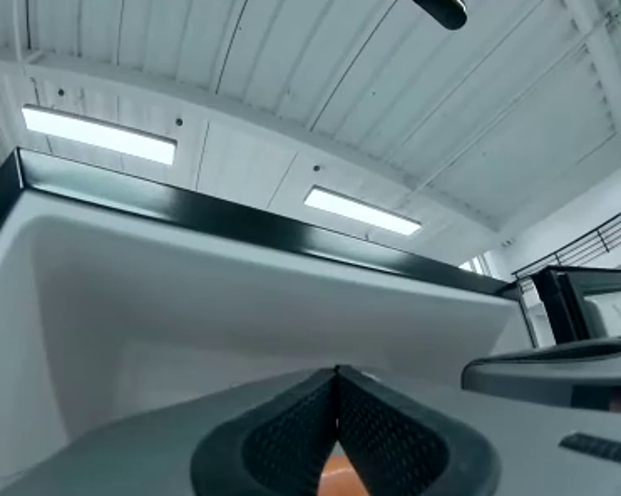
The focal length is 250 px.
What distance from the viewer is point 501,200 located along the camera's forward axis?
2.558 m

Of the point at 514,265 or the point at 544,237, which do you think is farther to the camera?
the point at 514,265

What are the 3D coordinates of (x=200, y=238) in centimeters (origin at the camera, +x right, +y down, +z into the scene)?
(-5.0, -0.4, 11.0)

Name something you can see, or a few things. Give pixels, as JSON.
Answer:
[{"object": "orange food", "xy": [340, 483]}]

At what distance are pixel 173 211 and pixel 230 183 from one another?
240.5cm

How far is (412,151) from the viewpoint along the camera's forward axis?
2.025m

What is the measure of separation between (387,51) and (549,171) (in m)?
2.397

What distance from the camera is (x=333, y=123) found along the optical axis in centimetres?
180.2

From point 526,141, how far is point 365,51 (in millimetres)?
1788

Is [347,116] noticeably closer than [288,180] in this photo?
Yes

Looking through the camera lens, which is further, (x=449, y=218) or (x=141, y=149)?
(x=449, y=218)

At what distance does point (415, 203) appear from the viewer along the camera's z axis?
251.2cm

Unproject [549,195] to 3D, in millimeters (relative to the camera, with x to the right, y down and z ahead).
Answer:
(2896, -650, 2288)

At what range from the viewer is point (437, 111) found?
1.680 meters

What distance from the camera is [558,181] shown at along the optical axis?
215.8 centimetres

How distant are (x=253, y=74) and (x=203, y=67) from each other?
1.101 ft

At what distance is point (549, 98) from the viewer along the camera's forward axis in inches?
55.15

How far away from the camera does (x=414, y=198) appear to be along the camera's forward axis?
7.468 feet
